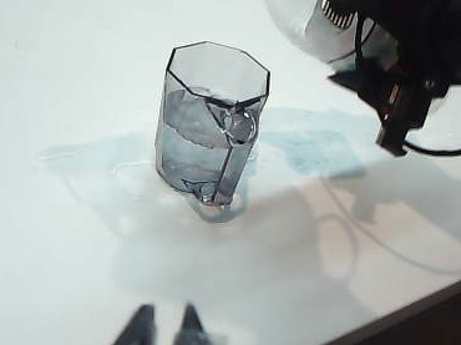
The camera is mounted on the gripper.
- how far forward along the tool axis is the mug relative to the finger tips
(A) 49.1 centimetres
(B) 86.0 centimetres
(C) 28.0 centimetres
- (C) 28.0 centimetres
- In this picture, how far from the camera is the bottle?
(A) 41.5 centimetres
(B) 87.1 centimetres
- (A) 41.5 centimetres
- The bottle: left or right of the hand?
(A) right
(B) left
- (A) right
